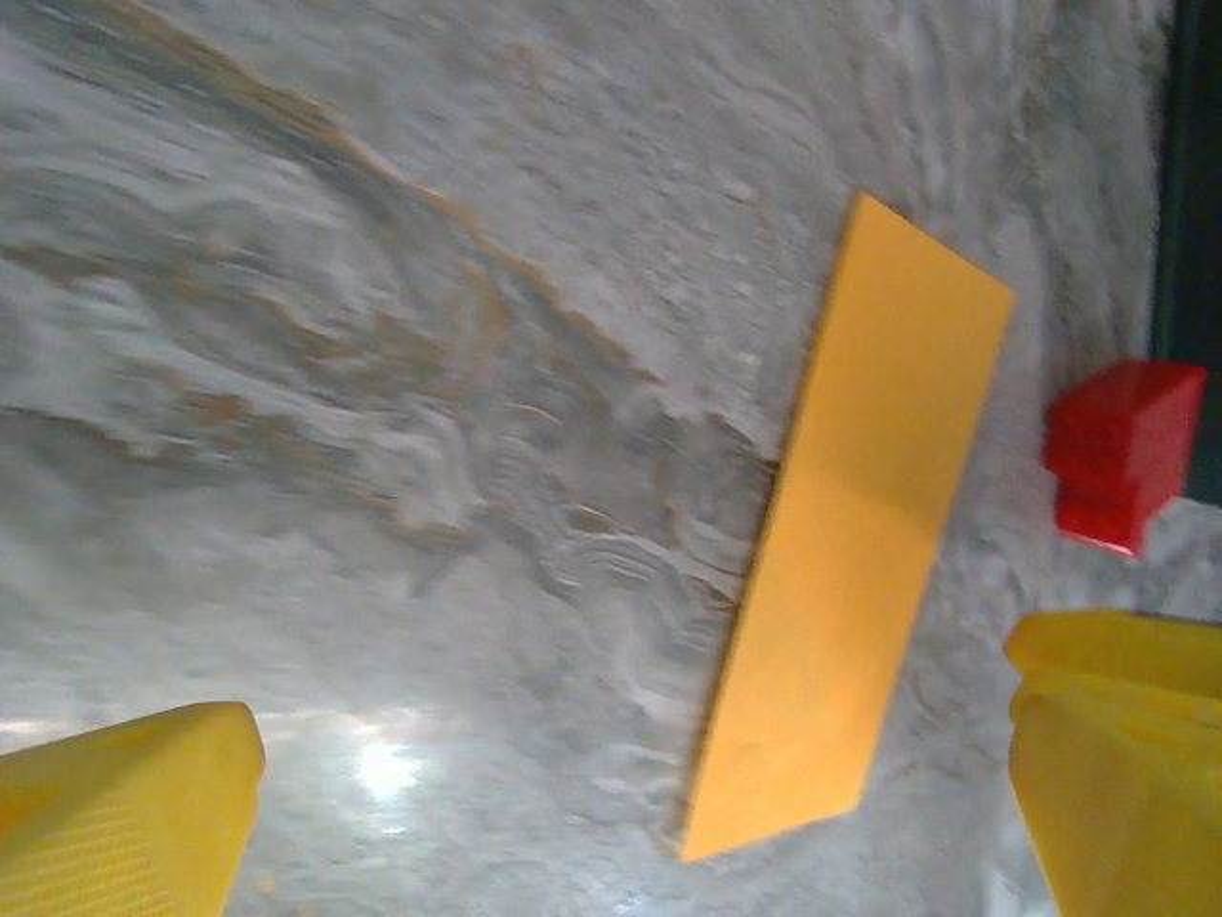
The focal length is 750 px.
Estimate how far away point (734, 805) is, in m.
0.24
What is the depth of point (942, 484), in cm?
27.3
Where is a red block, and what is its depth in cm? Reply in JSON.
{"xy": [1117, 449], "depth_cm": 29.8}
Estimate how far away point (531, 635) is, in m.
0.17
